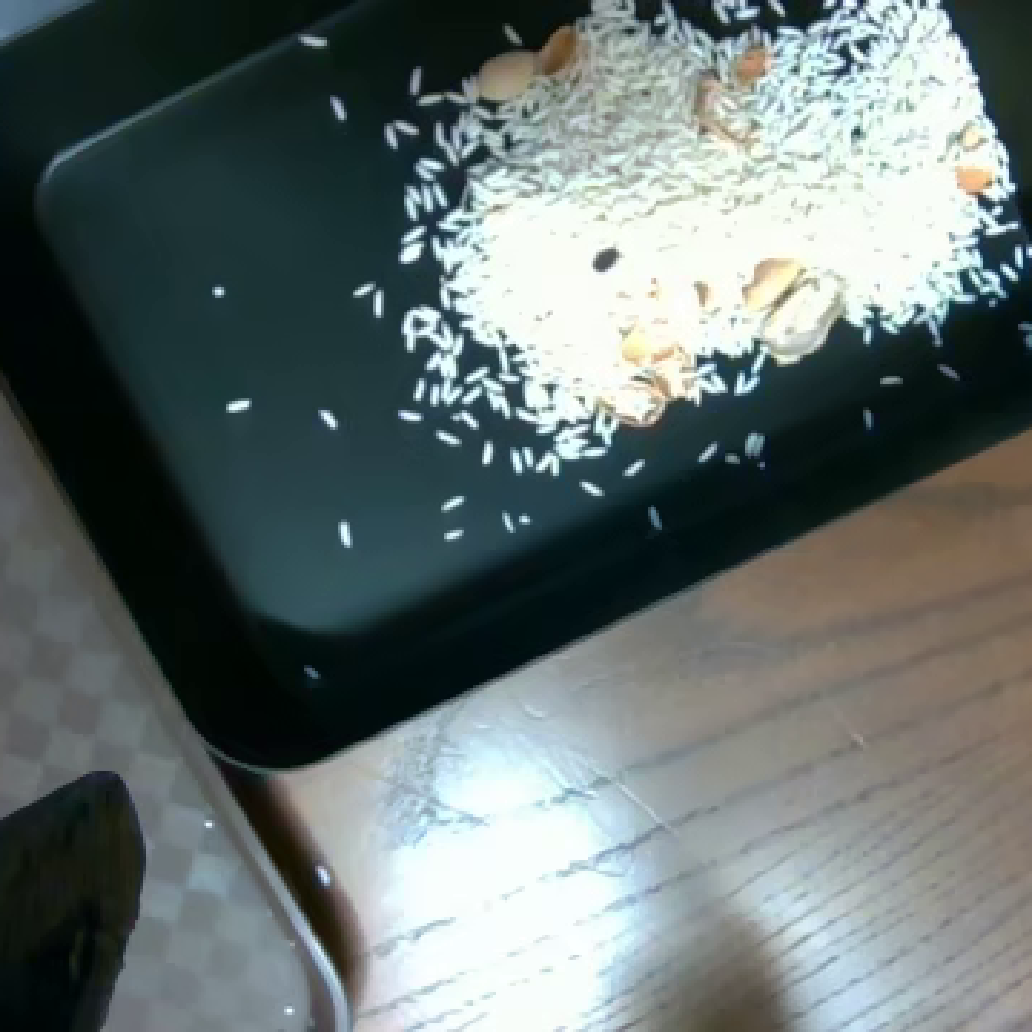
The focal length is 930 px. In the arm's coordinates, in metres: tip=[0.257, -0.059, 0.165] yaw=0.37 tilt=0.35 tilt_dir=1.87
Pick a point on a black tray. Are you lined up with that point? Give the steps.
Black tray: at (133, 167)
Where the gripper would land: (564, 587)
Offset right in the image: about -0.120 m
Offset up in the image: about 0.116 m
Image right, in the arm's axes = (cos(yaw), sin(yaw)) = (cos(0.37), sin(0.37)) = (0.932, 0.362)
Image up, in the arm's axes = (-sin(yaw), cos(yaw)) = (-0.362, 0.932)
Move = offset right * image right + offset up * image up = -0.120 * (0.932, 0.362) + 0.116 * (-0.362, 0.932) = (-0.154, 0.065) m
New position = tip + move = (0.257, -0.059) + (-0.154, 0.065) = (0.103, 0.006) m
Distance to move = sqrt((-0.154)^2 + 0.065^2) = 0.167 m
Lined up (within 0.02 m)? 0.167 >= 0.02, so no
